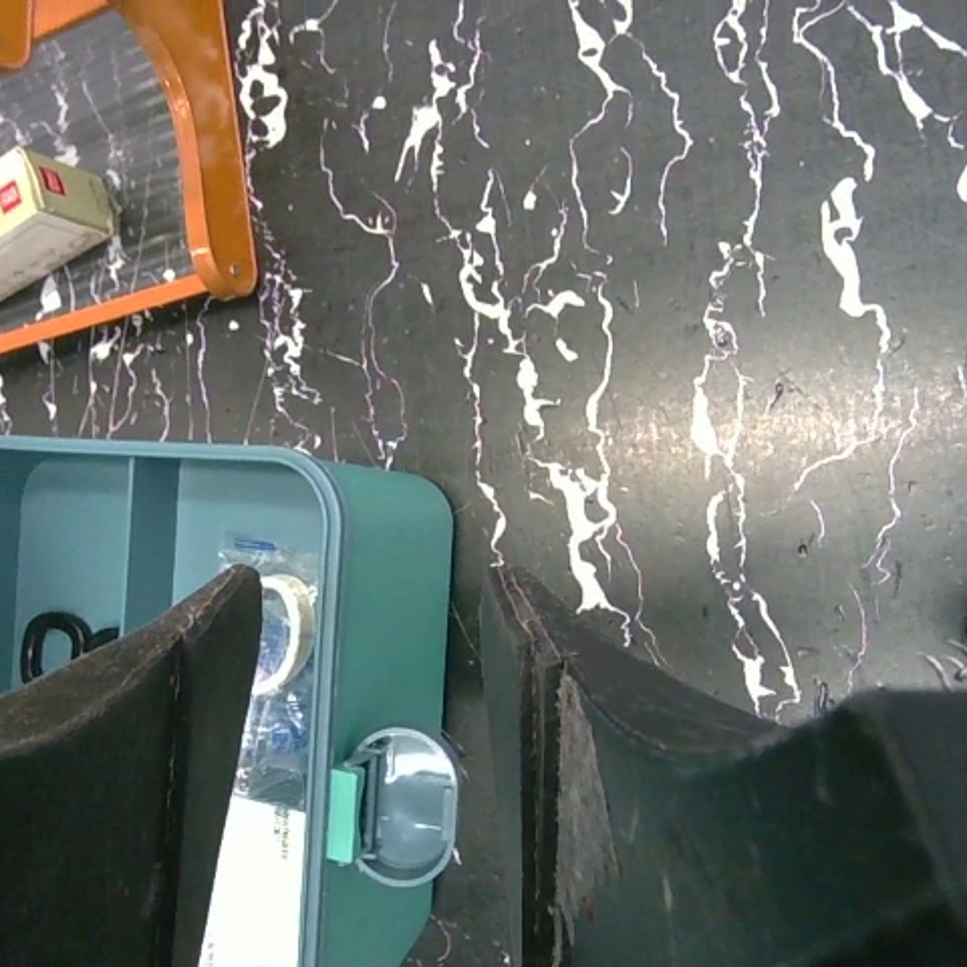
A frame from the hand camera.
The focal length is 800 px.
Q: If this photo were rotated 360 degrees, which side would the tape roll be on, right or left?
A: left
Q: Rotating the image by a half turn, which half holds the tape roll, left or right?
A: right
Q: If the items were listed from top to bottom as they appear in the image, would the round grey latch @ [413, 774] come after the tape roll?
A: yes
